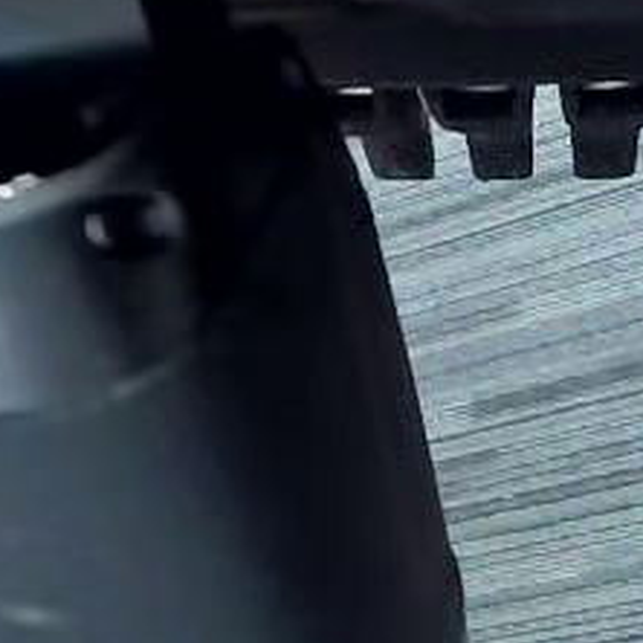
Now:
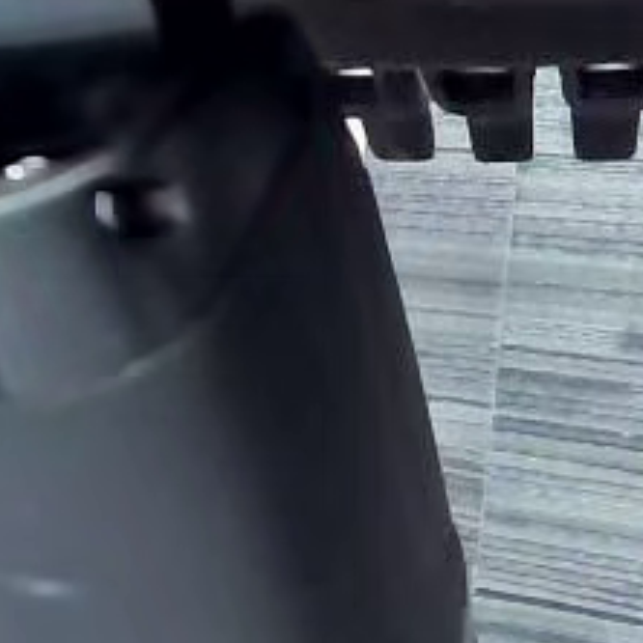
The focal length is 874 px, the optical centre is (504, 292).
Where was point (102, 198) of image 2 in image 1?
on the gripper
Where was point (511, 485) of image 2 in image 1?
hidden
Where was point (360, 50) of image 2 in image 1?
on the gripper
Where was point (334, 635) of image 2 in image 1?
on the gripper
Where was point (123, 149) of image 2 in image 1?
on the gripper
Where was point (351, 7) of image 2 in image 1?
on the gripper
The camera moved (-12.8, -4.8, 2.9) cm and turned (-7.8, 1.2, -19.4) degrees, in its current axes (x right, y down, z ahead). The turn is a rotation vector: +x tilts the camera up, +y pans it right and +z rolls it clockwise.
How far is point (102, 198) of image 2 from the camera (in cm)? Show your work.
Match in image 1: it moves with the camera, so can't triangulate
Depth ≈ 4.8 cm
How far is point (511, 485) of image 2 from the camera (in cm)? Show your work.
Match in image 1: hidden, so can't triangulate
Depth ≈ 63.0 cm
